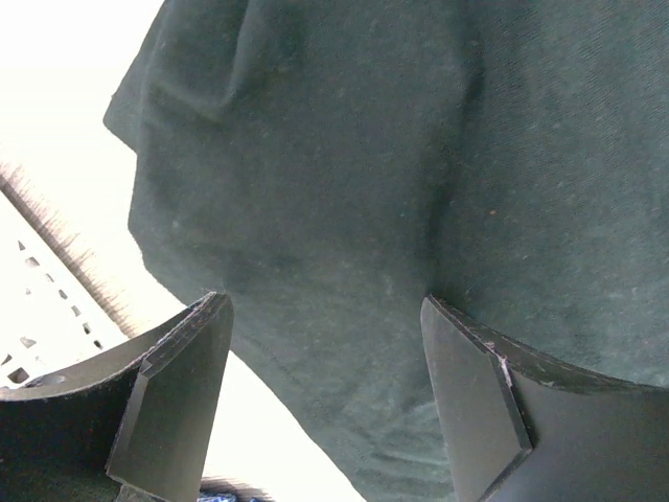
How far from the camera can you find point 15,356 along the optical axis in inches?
7.05

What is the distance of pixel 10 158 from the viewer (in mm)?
209

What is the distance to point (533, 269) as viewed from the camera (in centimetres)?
13.5

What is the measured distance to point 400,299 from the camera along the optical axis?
16.0 centimetres

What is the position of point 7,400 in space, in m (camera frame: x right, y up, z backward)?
(-0.037, -0.017, -0.046)

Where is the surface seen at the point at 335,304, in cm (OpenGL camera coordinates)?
(0.0, -2.1, -17.1)

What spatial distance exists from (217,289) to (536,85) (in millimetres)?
145

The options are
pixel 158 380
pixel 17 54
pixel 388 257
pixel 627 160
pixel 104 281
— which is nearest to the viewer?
pixel 158 380

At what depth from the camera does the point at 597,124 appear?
0.113 meters

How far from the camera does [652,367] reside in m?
0.136

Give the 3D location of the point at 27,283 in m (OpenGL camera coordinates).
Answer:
(-0.152, -0.015, -0.200)

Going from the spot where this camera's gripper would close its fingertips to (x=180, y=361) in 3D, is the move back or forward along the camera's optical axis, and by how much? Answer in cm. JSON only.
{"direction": "back", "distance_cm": 5.2}

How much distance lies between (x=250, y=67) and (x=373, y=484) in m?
0.209

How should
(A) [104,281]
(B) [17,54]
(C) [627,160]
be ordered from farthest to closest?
(A) [104,281], (B) [17,54], (C) [627,160]

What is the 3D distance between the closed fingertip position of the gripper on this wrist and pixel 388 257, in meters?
0.028

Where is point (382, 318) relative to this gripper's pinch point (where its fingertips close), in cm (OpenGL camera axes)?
(2.2, -0.8, -1.7)

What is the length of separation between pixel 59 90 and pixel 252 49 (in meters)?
0.106

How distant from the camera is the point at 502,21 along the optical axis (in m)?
0.111

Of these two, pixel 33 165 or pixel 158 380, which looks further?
pixel 33 165

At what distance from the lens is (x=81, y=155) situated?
19.1 centimetres

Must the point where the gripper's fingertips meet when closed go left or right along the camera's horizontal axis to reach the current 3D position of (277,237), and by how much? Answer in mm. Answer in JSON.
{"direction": "left", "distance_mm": 19}

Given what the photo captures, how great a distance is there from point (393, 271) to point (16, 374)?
0.167 m

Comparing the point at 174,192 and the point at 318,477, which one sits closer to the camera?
the point at 174,192

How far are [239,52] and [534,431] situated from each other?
0.437 ft

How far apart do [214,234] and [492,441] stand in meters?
0.126

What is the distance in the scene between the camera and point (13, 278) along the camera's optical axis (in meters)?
0.196

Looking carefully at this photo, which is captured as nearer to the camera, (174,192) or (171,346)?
(171,346)
